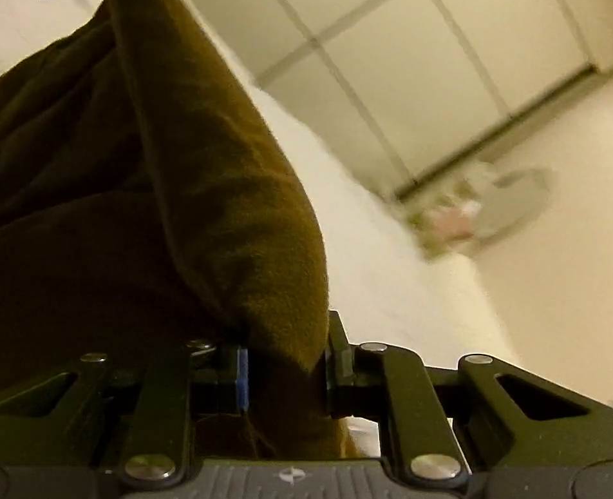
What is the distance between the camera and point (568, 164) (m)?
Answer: 1.820 metres
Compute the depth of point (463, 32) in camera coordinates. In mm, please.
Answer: 2085 millimetres
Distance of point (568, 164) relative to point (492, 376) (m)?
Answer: 2.085 metres
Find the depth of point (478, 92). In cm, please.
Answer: 219.8 centimetres
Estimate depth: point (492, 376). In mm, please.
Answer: 83 millimetres
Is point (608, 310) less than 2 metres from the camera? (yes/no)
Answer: Yes
